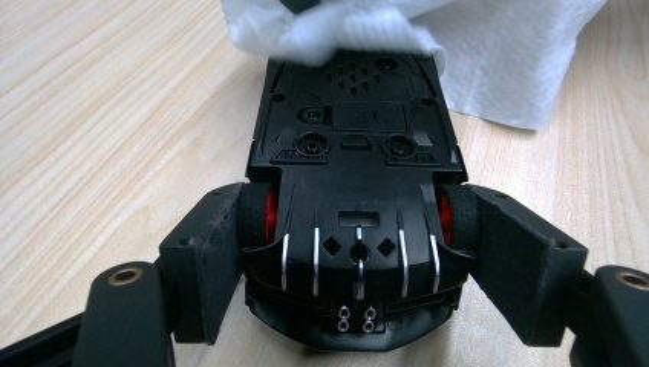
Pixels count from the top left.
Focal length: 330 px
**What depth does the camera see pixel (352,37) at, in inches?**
4.4 in

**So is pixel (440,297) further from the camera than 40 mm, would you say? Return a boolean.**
True

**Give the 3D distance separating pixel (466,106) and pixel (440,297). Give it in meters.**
0.110 m

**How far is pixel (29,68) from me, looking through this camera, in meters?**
0.183 m

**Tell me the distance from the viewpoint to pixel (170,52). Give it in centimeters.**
18.7 cm

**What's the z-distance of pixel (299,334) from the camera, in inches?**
3.3 in

